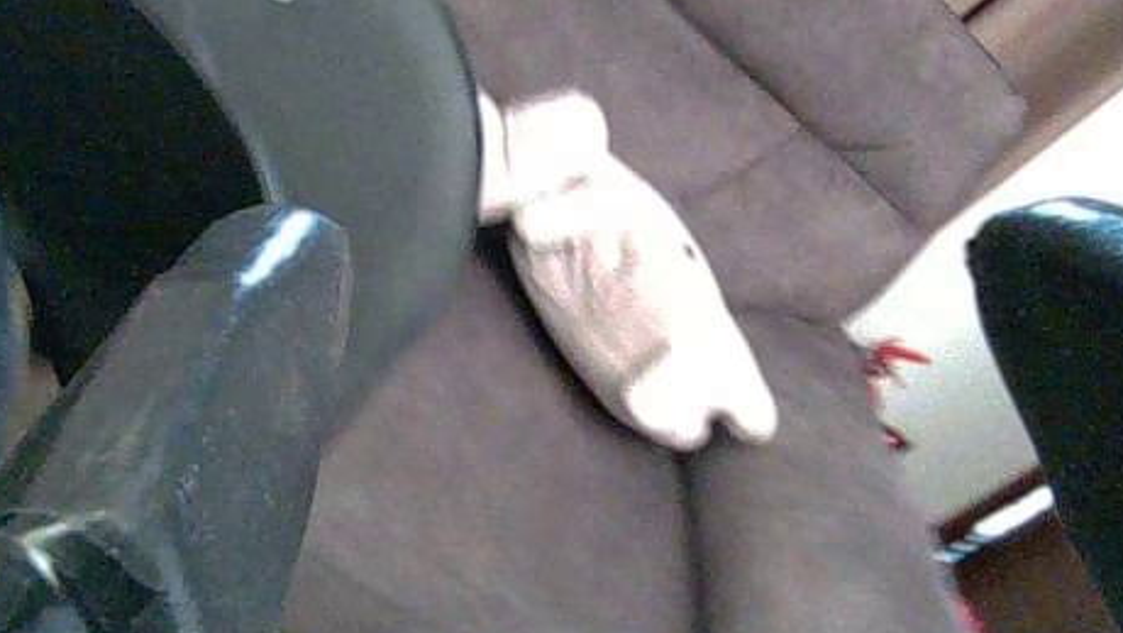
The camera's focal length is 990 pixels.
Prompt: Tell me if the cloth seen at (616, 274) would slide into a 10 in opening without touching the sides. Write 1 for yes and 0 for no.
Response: 1

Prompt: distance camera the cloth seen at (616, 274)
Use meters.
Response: Roughly 0.863 m.

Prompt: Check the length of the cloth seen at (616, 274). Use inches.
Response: Roughly 14.4 in.

